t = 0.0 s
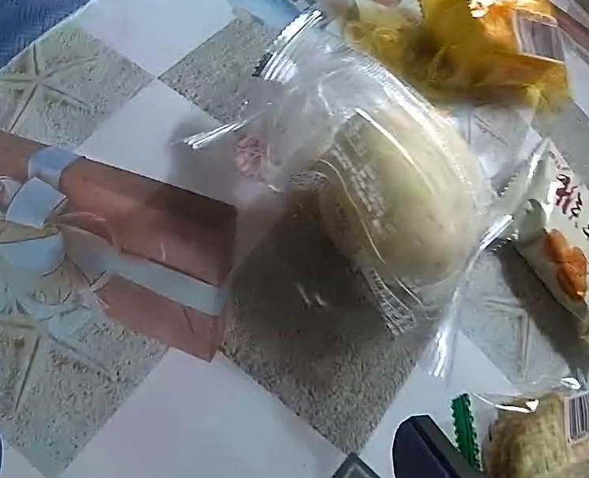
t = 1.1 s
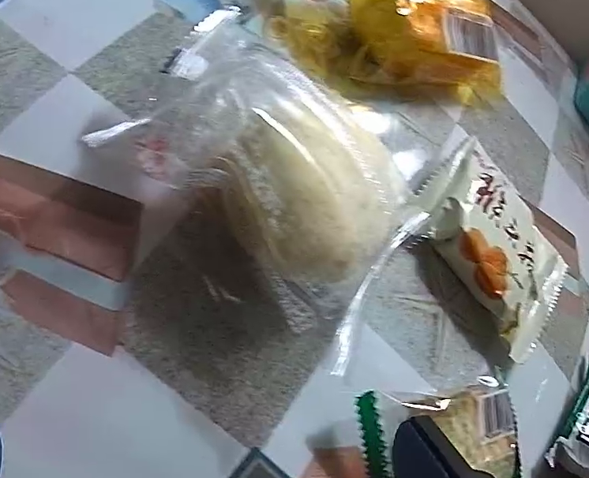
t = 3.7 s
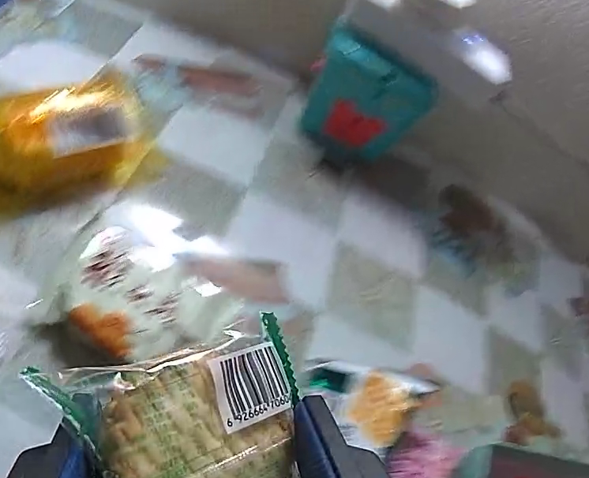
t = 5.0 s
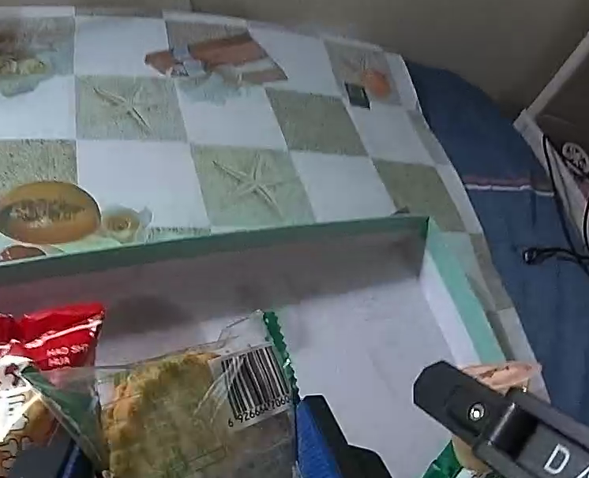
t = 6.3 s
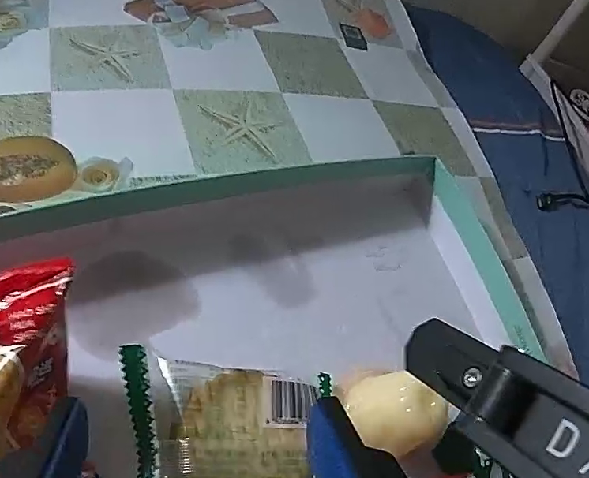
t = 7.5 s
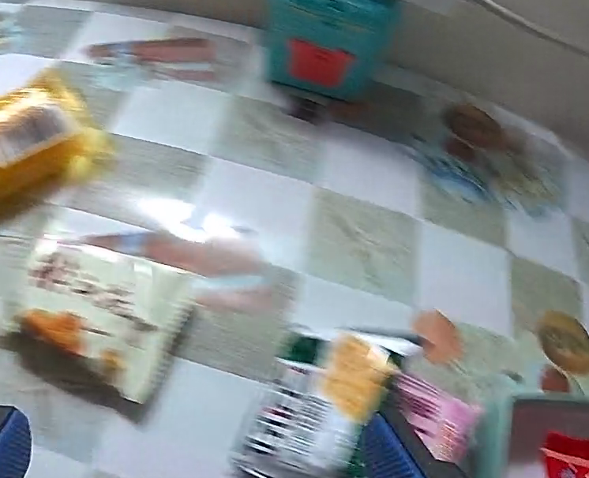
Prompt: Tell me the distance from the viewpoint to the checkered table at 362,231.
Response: approximately 27.8 centimetres

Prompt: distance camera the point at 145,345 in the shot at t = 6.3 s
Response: approximately 17.4 centimetres

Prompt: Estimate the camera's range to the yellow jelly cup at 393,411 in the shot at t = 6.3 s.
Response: approximately 16.8 centimetres

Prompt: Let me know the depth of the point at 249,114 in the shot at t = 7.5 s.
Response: approximately 31.2 centimetres

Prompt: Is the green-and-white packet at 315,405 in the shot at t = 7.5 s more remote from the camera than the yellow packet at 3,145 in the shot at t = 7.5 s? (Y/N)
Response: N

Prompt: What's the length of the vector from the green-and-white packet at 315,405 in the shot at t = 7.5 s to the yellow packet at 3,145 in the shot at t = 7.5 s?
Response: approximately 19.8 centimetres

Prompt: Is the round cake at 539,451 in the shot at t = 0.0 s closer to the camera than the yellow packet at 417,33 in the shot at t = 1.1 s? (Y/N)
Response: Y

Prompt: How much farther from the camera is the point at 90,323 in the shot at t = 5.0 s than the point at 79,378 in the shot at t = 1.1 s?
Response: 2.5 centimetres

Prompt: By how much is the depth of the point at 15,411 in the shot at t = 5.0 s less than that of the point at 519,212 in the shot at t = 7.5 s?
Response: 19.8 centimetres

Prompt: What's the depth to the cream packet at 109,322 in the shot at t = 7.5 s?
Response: approximately 19.8 centimetres

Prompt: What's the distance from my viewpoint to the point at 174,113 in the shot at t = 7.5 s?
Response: approximately 29.9 centimetres

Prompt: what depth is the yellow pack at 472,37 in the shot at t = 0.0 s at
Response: approximately 19.1 centimetres

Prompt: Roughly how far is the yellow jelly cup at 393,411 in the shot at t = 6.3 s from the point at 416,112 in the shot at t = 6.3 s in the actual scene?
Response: approximately 22.8 centimetres

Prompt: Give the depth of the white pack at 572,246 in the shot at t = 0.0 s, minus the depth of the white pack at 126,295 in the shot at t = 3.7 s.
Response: -3.2 centimetres

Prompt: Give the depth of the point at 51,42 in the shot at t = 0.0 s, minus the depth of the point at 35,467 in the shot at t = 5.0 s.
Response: 8.1 centimetres

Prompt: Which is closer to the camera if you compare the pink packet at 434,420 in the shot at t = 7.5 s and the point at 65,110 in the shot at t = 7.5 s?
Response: the pink packet at 434,420 in the shot at t = 7.5 s

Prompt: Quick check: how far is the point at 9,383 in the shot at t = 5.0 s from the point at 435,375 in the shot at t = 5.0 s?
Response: approximately 14.3 centimetres

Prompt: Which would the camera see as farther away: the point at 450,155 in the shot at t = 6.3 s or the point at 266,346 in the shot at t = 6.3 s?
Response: the point at 450,155 in the shot at t = 6.3 s

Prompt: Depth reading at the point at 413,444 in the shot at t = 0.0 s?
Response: approximately 10.5 centimetres

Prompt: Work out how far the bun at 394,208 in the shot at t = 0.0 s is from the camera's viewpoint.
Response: approximately 13.0 centimetres

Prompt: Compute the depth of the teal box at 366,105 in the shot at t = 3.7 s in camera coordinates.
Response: approximately 32.6 centimetres

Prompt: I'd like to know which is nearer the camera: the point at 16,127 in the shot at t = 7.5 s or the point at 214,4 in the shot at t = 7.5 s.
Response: the point at 16,127 in the shot at t = 7.5 s

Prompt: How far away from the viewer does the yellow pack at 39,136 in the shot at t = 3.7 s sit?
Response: approximately 21.7 centimetres

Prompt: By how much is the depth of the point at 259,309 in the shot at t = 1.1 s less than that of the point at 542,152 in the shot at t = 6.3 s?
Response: 23.9 centimetres

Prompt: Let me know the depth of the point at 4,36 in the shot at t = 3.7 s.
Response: approximately 29.6 centimetres

